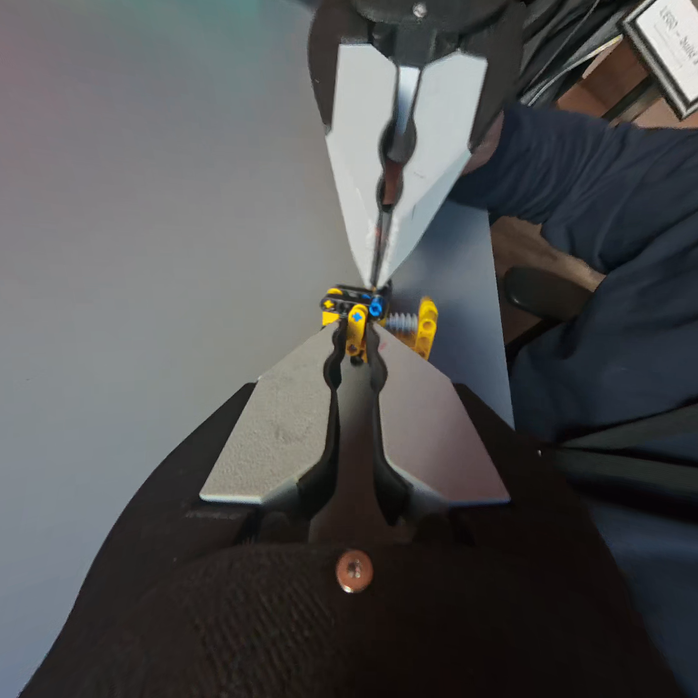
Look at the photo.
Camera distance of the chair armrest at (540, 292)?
456 millimetres
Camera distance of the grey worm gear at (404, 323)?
156 millimetres
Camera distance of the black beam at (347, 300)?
150 millimetres
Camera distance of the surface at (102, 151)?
164 millimetres
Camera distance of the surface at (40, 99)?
160 millimetres
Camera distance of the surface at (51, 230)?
140 millimetres
